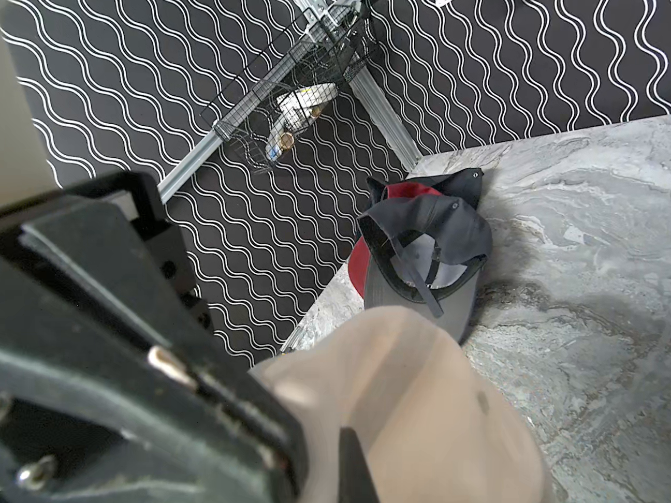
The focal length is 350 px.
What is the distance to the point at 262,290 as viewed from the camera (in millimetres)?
829

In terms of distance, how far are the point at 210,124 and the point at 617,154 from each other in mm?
726

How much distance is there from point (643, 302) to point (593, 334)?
0.189 feet

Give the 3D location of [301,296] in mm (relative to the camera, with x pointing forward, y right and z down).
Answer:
(887, -88, 108)

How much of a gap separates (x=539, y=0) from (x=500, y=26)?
7.2cm

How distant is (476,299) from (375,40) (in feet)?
1.994

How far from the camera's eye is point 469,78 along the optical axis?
0.710m

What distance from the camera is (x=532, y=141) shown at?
2.180 ft

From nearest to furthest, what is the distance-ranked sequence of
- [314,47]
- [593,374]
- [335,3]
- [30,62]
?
[593,374] → [30,62] → [335,3] → [314,47]

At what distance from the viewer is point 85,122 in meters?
0.626

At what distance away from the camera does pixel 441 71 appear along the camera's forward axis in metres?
0.743

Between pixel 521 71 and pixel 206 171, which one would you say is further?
pixel 206 171

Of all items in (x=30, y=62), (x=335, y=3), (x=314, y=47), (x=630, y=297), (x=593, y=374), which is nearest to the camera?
(x=593, y=374)

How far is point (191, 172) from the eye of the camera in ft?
2.326

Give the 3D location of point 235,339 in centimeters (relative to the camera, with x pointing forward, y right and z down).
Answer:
(80.6, -23.1, 19.0)

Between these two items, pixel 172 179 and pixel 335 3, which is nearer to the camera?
pixel 172 179

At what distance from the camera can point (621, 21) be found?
483mm

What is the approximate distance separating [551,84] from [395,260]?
15.89 inches

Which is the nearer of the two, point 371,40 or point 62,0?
point 62,0

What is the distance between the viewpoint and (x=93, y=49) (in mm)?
621

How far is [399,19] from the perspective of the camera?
72.2 centimetres

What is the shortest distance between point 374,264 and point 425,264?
10.0 centimetres

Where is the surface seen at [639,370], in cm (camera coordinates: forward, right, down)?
(33.2, 29.3, 10.7)
